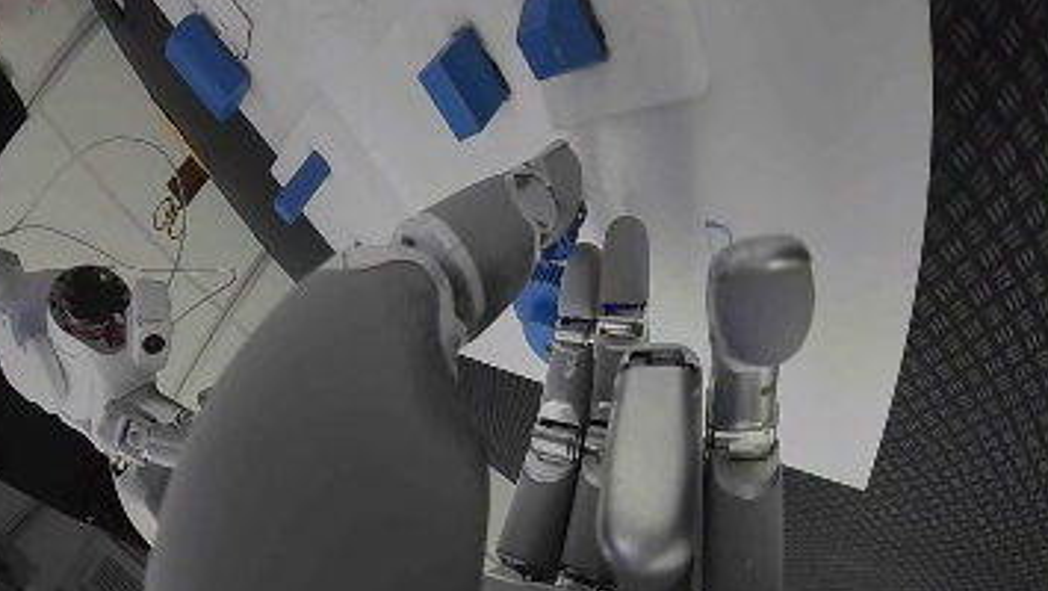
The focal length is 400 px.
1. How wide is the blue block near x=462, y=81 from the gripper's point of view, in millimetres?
20 millimetres
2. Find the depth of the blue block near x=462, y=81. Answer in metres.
0.104 metres
